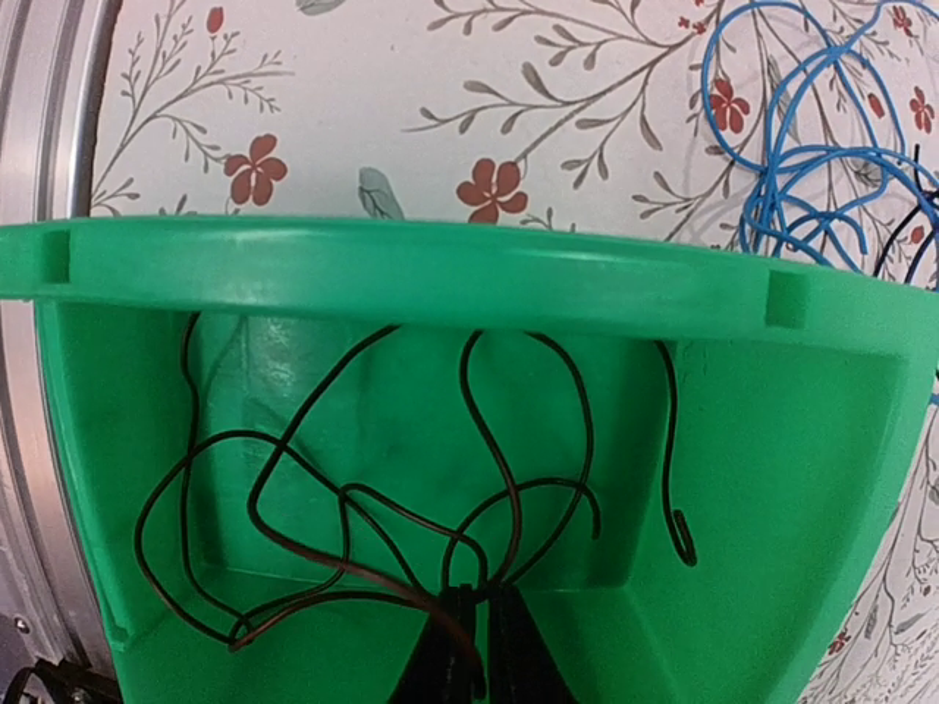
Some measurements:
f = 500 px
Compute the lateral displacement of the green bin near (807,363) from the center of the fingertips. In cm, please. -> 5.8 cm right
